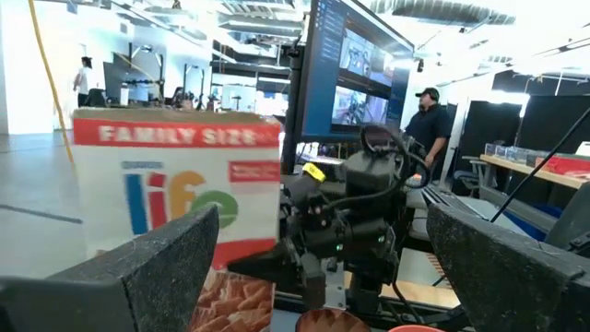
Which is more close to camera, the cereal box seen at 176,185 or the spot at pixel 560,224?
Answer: The cereal box seen at 176,185
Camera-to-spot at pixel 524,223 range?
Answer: ~2017 mm
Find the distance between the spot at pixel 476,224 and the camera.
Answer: ~83 mm
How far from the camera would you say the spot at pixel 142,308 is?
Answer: ~64 mm
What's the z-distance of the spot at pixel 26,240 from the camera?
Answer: ~2144 mm
